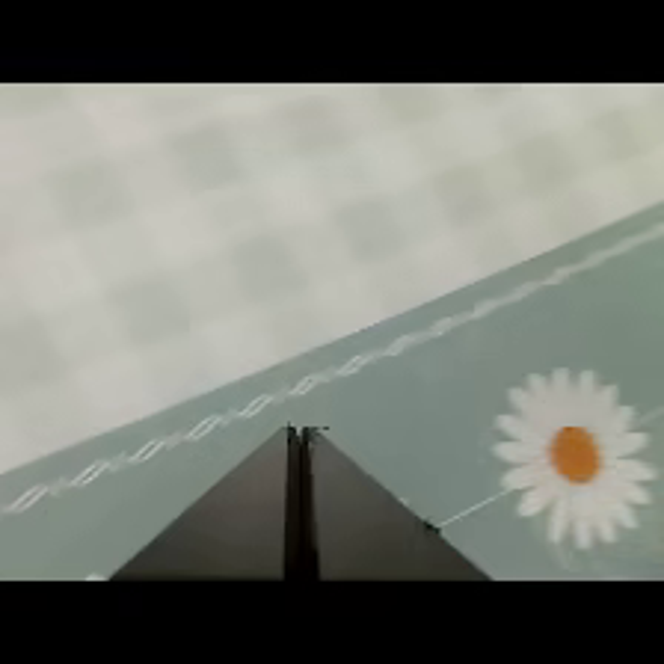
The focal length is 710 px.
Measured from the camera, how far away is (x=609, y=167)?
52.0cm

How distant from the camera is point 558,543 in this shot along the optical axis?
1.495ft

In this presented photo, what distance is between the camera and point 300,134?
450 millimetres

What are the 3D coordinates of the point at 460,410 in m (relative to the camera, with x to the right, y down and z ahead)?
(0.096, 0.042, 0.451)

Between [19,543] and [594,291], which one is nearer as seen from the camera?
[19,543]

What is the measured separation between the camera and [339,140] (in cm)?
45.7

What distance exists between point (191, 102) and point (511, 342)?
0.254 meters

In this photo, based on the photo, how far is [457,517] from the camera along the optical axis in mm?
440

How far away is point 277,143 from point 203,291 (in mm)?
107

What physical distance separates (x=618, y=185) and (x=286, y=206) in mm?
254

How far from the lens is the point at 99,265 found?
0.402m

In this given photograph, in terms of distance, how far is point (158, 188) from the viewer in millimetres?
418

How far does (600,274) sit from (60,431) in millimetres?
370

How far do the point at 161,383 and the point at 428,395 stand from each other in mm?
164

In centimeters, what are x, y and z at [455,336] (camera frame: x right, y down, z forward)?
(9.4, -0.5, 45.9)

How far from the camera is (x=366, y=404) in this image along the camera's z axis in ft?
1.424

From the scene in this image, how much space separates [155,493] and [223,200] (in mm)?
176

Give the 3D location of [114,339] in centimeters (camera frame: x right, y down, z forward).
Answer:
(-10.9, -0.2, 39.8)

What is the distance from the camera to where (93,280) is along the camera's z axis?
15.73 inches
